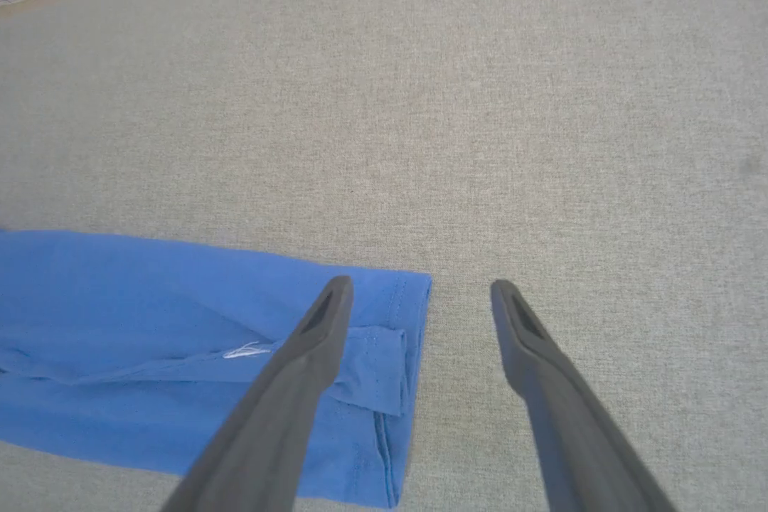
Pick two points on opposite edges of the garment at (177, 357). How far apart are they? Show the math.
Real span ≈ 13.1 cm
Endpoints: (163, 471), (193, 244)
Apparent span = √((193 - 163)² + (471 - 244)²) = 229 px
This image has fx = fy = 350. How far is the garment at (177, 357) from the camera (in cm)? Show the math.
Distance from the camera = focal length × real span / apparent span = 350 × 13.1 / 229 = 20.0 cm
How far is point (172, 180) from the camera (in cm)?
23.7
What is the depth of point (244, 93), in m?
0.247
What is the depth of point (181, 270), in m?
0.200
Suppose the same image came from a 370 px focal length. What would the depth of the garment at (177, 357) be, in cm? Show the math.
Distance from the camera = focal length × real span / apparent span = 370 × 13.1 / 229 = 21.2 cm
